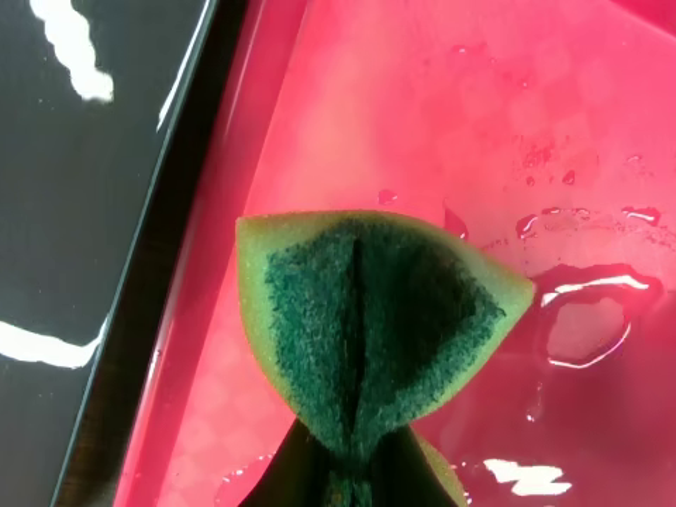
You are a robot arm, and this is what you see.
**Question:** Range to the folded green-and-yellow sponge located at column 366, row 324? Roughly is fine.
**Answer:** approximately 3 inches

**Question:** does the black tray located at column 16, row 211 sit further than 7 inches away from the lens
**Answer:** no

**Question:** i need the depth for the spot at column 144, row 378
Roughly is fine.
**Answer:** approximately 6 inches

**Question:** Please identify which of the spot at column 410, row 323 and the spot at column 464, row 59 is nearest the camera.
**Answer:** the spot at column 410, row 323

